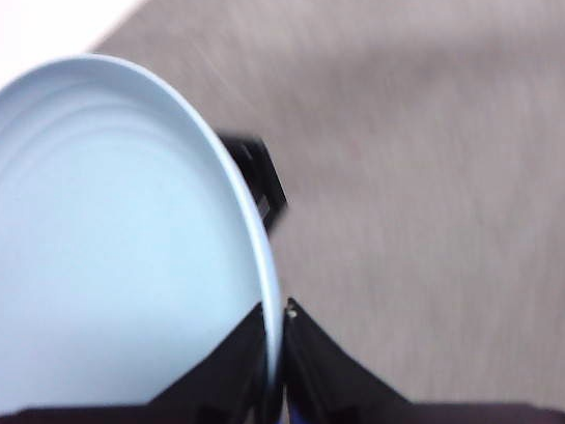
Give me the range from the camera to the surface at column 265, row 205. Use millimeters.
410
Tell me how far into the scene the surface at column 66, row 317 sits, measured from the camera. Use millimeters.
180
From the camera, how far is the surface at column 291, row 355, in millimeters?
102
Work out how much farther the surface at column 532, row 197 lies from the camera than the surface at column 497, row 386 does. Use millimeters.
78
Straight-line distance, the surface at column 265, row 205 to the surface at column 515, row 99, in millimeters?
249
